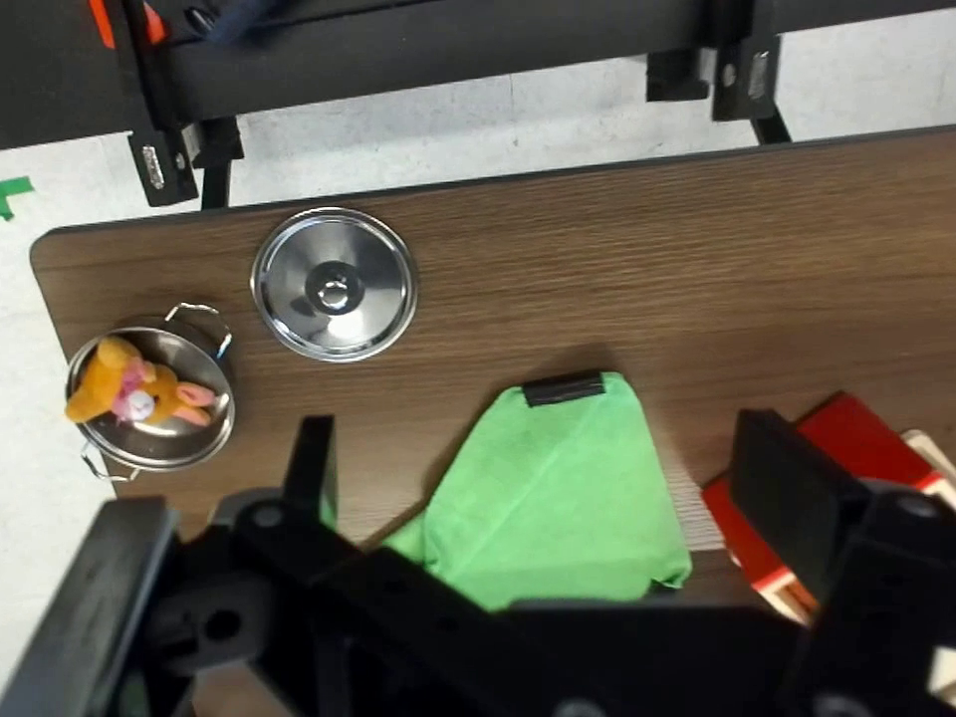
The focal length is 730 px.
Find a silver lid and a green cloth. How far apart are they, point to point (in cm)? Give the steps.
Silver lid: at (332, 275), depth ≈ 41.7 cm
Green cloth: at (545, 524), depth ≈ 49.4 cm
Difference in the image plane ≈ 20.9 cm
Depth difference = 49.4 - 41.7 = 7.7 cm
Total distance = sqrt(difference in the image plane^2 + depth difference^2) = sqrt(20.9^2 + 7.7^2) = 22.3 cm
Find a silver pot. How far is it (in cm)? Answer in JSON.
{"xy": [168, 446], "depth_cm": 45.6}
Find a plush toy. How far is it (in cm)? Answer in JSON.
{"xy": [132, 389], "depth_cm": 40.7}
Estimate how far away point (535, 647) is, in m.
0.082
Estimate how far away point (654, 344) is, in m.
0.440
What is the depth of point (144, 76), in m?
0.314
